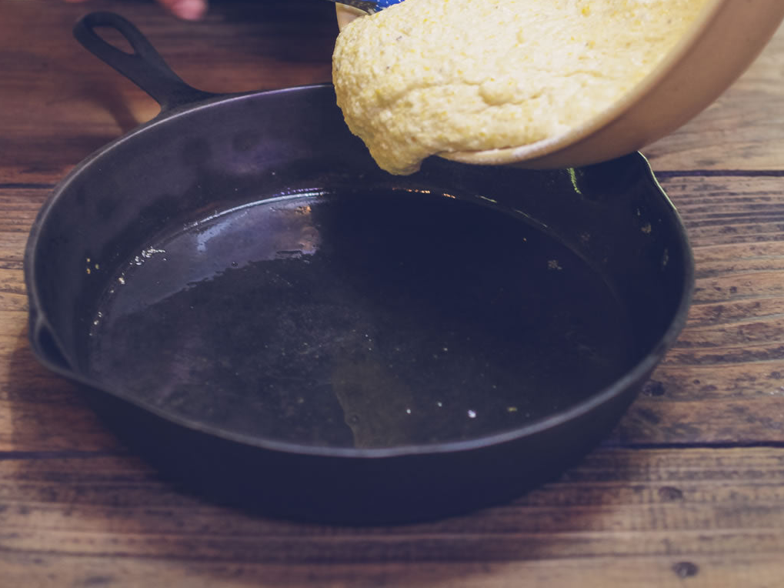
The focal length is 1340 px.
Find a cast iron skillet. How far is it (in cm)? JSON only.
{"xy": [343, 305], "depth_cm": 53.8}
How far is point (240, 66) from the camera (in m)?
0.70
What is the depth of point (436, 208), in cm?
60.4
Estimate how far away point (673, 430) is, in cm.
48.3
